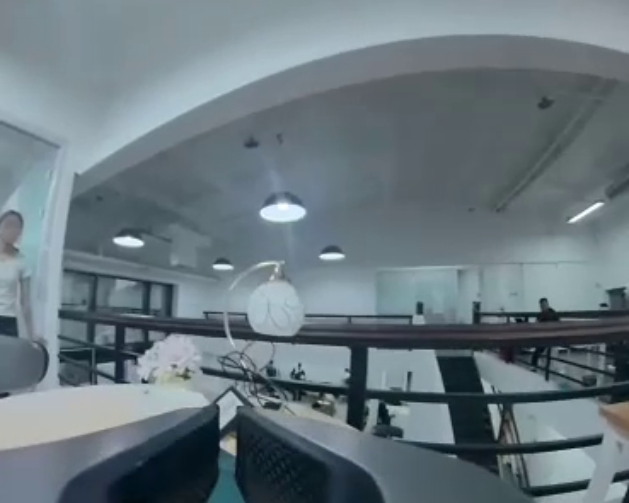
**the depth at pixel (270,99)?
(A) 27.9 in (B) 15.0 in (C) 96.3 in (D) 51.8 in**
D

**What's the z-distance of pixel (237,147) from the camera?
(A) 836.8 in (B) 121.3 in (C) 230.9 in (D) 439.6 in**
B

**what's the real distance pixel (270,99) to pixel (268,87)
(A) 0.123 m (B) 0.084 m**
B

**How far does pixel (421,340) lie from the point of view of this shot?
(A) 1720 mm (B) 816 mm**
B

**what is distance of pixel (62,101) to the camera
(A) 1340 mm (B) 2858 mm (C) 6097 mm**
A

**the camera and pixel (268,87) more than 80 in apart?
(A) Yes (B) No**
B

